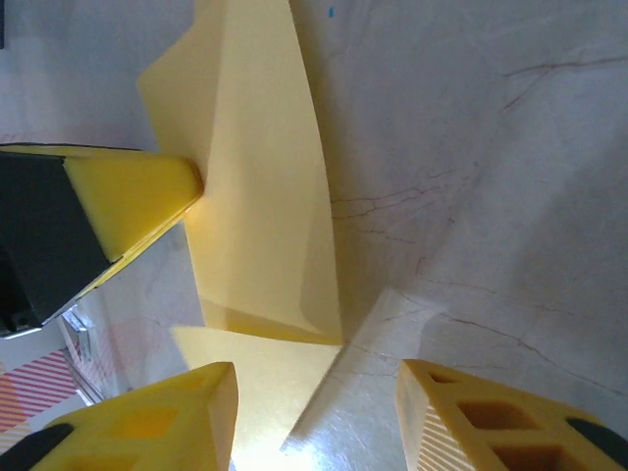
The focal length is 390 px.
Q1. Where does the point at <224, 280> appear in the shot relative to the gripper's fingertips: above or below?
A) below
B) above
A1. B) above

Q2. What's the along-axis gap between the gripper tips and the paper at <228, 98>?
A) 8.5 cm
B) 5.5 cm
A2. B) 5.5 cm

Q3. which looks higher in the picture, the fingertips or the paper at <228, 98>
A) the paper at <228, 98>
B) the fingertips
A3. A) the paper at <228, 98>

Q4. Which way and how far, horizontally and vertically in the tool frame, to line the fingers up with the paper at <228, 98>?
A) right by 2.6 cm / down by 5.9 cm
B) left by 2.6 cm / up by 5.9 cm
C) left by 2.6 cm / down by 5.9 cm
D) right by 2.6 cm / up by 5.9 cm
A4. B) left by 2.6 cm / up by 5.9 cm

